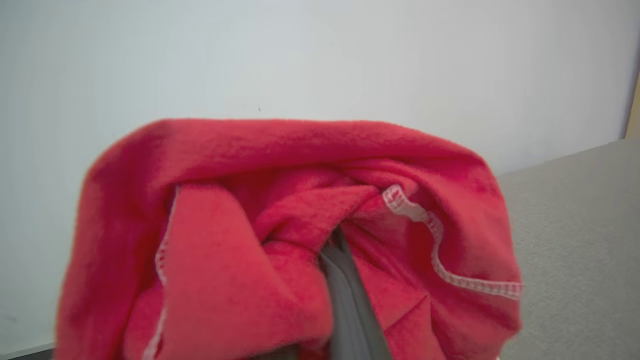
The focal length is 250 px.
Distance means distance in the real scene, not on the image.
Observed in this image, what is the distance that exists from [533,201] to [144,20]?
33.93 inches

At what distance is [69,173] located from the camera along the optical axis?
593 millimetres

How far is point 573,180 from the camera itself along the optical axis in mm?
413

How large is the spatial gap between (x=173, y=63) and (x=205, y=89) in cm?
8.7

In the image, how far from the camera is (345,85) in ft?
2.117

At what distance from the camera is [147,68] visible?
0.554 m

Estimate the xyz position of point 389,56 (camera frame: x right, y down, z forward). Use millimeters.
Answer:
(191, -384, 639)

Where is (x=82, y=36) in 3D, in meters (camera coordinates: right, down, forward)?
(-0.526, -0.367, 0.507)

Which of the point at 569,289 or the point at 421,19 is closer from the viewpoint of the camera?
the point at 569,289

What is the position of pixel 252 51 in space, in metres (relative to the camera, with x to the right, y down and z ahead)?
(-0.159, -0.362, 0.583)

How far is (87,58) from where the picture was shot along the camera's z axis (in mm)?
523

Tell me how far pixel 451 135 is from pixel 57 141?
1.075m

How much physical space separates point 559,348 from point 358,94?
632 millimetres

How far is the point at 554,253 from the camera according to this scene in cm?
28.5

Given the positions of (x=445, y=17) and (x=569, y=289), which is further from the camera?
(x=445, y=17)

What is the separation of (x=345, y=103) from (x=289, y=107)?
6.09 inches

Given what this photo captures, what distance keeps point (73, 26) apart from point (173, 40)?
215 mm

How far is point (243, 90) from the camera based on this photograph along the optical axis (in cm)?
60.8

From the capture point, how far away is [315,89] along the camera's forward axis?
63.7 centimetres

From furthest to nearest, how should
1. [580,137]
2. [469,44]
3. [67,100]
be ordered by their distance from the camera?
[580,137] > [469,44] > [67,100]

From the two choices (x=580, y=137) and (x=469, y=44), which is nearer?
(x=469, y=44)

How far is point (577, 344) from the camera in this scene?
196 mm

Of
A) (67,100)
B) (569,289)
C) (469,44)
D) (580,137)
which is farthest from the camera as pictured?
(580,137)
